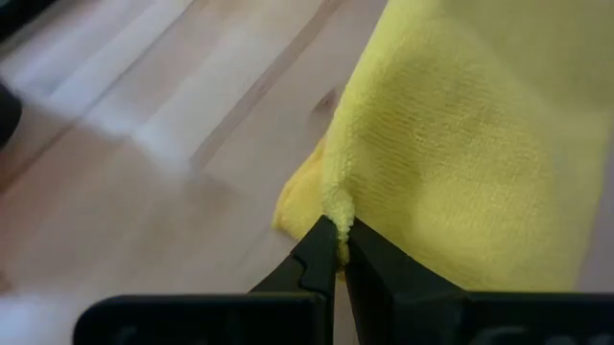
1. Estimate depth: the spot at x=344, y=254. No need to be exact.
About 9 centimeters from the camera.
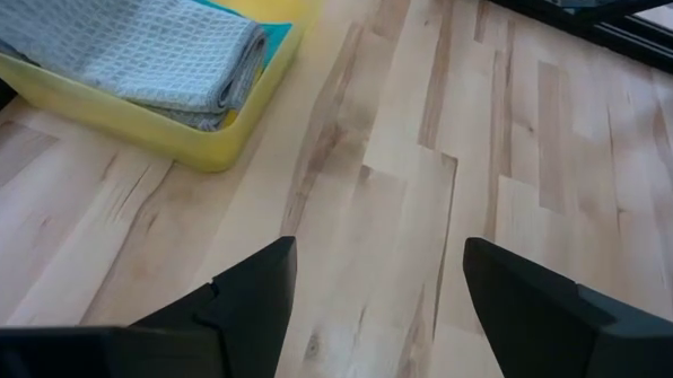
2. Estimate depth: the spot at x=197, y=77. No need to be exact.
About 25 centimeters from the camera.
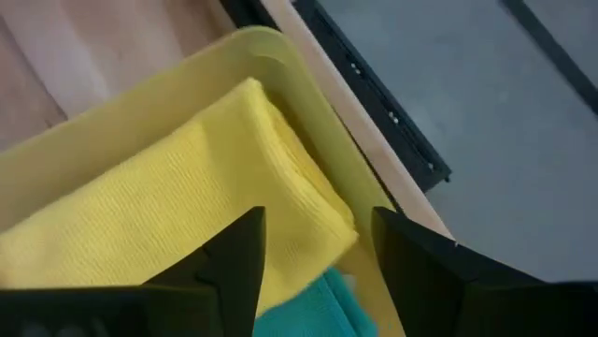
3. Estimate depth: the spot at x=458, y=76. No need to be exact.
About 117 centimeters from the camera.
